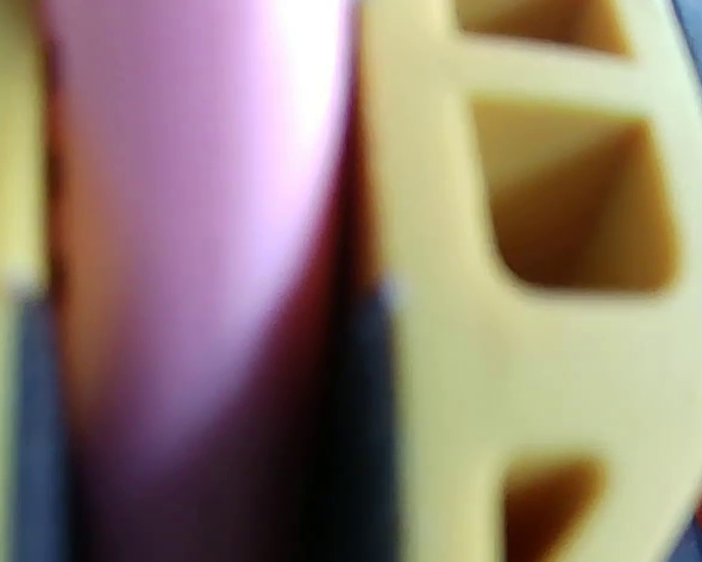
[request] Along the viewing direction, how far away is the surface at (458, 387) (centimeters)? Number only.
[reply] 3.1
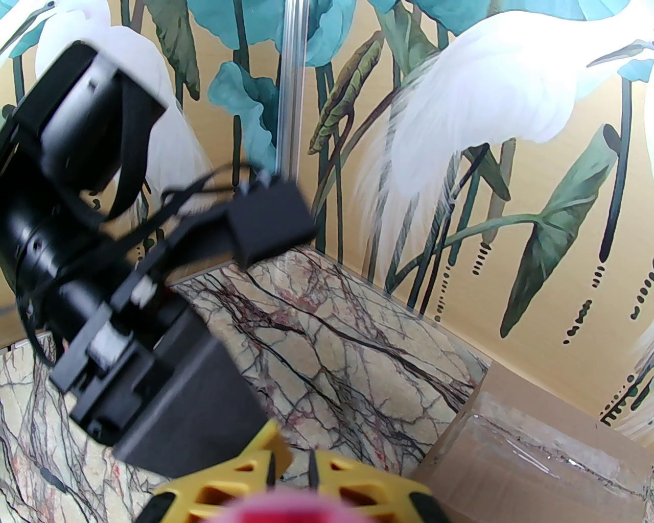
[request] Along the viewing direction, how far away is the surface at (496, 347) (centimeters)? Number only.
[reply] 46.9
